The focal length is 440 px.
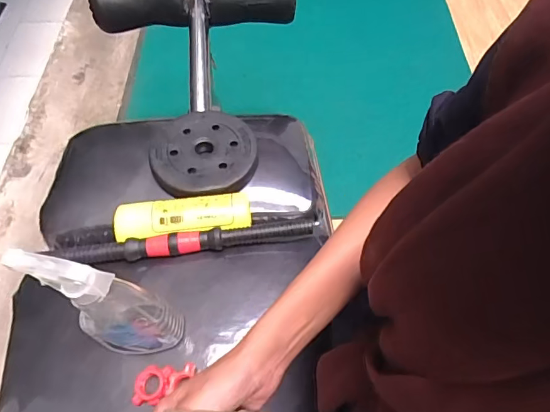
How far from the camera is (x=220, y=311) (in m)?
0.61

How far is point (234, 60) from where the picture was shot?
1.35 meters

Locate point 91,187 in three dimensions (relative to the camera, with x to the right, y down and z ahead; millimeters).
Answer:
(-304, -34, 756)

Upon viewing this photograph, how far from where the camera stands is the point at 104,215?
2.405 ft

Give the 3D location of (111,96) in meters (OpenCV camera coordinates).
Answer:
(-0.568, -0.385, 1.549)

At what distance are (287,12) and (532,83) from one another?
1.04m

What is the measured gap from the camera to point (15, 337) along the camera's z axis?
0.63m

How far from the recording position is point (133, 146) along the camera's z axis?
0.78 meters

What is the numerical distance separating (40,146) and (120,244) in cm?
104.5

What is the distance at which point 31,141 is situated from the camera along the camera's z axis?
149.1 cm

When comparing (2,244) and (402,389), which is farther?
(2,244)

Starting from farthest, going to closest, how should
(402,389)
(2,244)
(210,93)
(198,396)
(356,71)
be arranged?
(356,71) → (2,244) → (210,93) → (198,396) → (402,389)

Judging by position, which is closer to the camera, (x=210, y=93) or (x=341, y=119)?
(x=210, y=93)

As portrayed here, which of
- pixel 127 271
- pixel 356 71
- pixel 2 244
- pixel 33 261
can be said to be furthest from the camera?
pixel 356 71

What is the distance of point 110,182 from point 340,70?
1.23 metres

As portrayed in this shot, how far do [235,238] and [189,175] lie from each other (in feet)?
0.45

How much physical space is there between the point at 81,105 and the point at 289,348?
1.43 metres

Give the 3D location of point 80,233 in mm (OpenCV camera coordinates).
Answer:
(-307, 41, 727)

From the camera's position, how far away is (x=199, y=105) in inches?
40.82

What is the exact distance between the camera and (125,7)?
3.517 feet

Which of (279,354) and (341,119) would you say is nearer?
(279,354)

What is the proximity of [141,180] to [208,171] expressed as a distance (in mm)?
116

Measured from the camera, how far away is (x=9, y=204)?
1.40 metres
